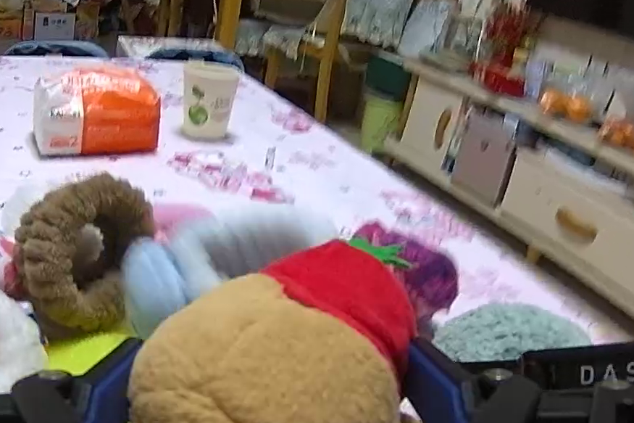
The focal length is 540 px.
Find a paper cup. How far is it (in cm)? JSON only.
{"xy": [210, 86], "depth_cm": 52.8}
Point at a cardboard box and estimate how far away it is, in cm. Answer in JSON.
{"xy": [49, 25], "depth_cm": 325.5}
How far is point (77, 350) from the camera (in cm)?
21.3
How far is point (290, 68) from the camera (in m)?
2.136
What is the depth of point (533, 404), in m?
0.085
